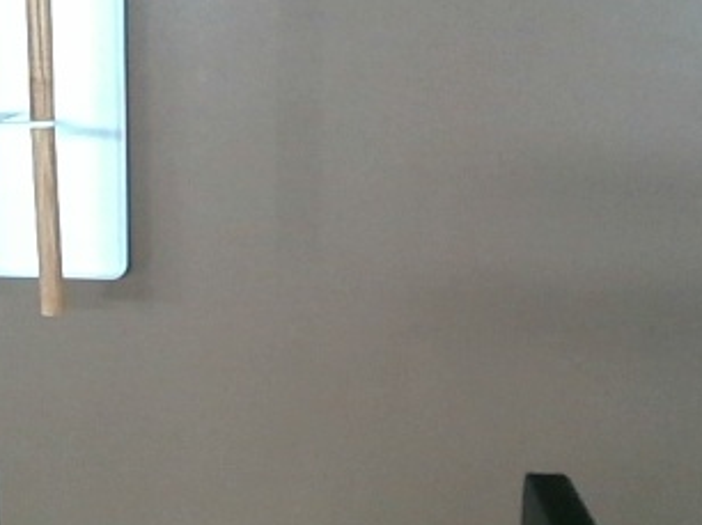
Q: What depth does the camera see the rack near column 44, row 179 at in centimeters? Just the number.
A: 53.0
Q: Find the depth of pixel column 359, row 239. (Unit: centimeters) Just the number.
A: 64.1
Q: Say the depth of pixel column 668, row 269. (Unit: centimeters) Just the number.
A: 64.5
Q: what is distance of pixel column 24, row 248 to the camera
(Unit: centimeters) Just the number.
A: 63.7
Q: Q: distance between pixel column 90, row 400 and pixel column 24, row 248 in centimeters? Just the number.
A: 12.4
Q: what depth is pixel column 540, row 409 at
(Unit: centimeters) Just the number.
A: 66.9
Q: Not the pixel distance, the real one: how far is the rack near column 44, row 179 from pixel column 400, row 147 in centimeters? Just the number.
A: 24.2
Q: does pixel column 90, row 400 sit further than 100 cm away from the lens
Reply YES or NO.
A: NO.
